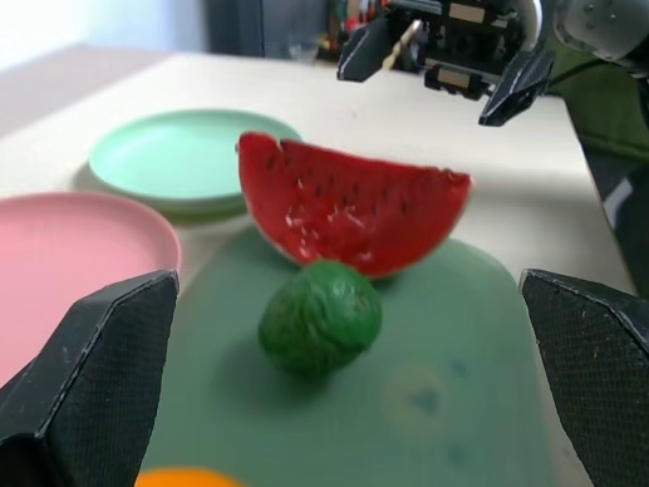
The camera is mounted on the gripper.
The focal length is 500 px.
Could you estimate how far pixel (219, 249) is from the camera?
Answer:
358 mm
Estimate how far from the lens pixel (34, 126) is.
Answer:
552 mm
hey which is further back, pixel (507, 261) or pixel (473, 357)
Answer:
pixel (507, 261)
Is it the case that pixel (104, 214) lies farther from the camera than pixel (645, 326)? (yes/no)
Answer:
yes
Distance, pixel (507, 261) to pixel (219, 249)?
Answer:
209 mm
